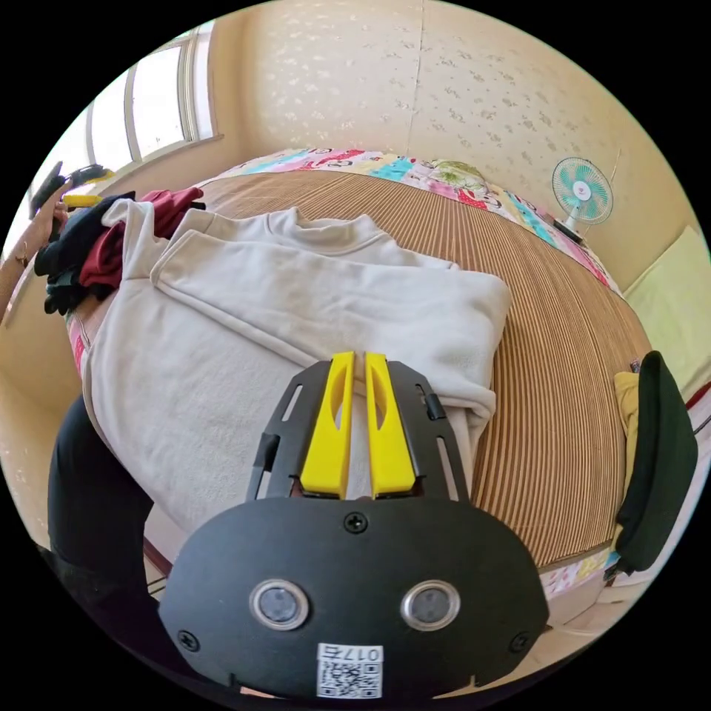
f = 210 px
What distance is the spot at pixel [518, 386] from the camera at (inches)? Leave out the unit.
8.4
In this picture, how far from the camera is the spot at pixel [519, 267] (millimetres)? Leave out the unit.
384
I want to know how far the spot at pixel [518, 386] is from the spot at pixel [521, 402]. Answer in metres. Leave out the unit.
0.022
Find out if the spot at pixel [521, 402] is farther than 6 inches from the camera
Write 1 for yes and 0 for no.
1
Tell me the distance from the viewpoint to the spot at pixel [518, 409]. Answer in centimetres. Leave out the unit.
19.8
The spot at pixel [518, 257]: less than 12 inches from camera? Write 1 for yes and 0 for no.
0
